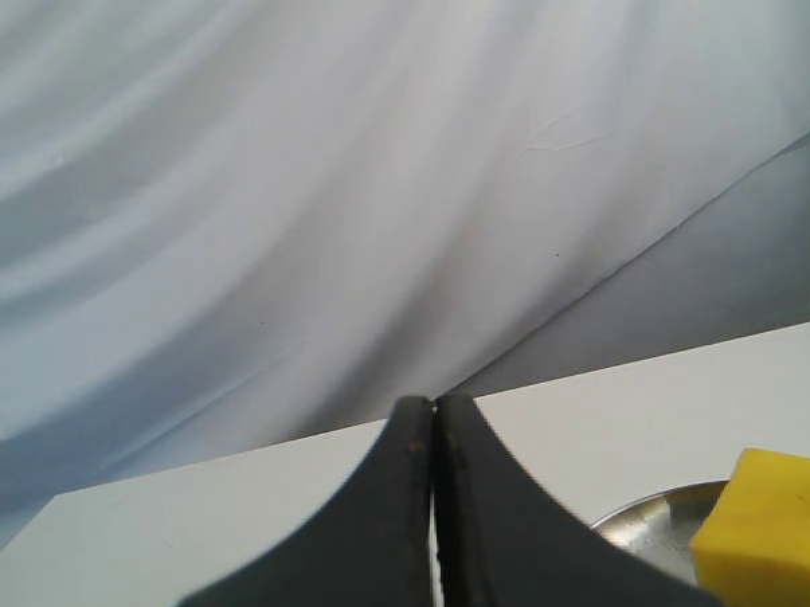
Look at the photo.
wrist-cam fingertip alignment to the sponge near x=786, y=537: 11 cm to the right, 7 cm down.
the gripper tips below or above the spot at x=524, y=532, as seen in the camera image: Above.
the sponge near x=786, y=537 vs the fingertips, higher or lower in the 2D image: Lower.
